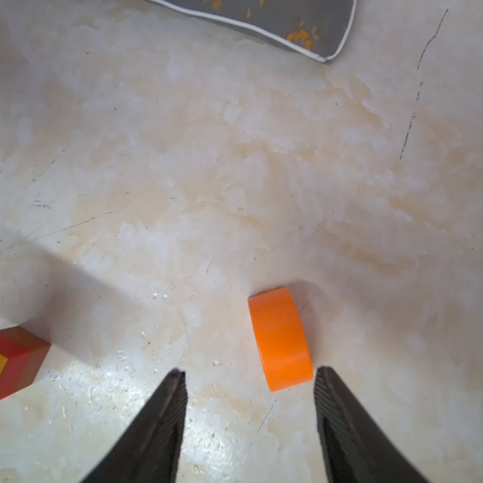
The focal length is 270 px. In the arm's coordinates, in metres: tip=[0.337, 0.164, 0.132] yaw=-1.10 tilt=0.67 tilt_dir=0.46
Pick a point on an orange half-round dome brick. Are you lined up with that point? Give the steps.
Orange half-round dome brick: at (281, 339)
Where the gripper would land if lowered straight down: (247, 339)
Gap right in the picture: about 0.022 m
Gap up in the picture: about 0.004 m
Picture right, in the arm's axes = (cos(yaw), sin(yaw)) = (cos(-1.10), sin(-1.10)) = (0.454, -0.891)
Picture up, in the arm's axes = (-sin(yaw), cos(yaw)) = (0.891, 0.454)
Move = gap right * picture right + gap up * picture up = 0.022 * (0.454, -0.891) + 0.004 * (0.891, 0.454) = (0.014, -0.018) m
Goal = tip + move = (0.337, 0.164) + (0.014, -0.018) = (0.351, 0.146) m
Distance to move = sqrt(0.014^2 + (-0.018)^2) = 0.023 m
Lined up (within 0.02 m)? 0.023 >= 0.02, so no
